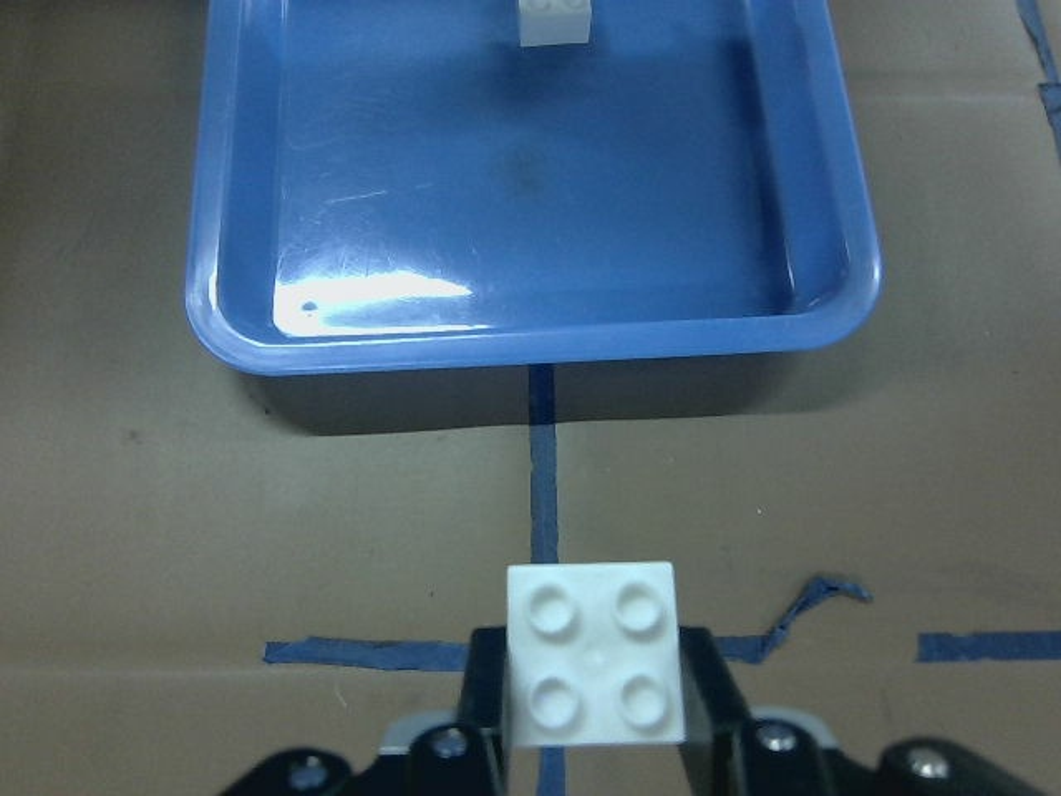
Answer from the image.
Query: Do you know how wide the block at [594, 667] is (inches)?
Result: The block at [594, 667]: about 1.2 inches.
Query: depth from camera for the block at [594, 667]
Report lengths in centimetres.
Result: Maybe 14.4 centimetres.
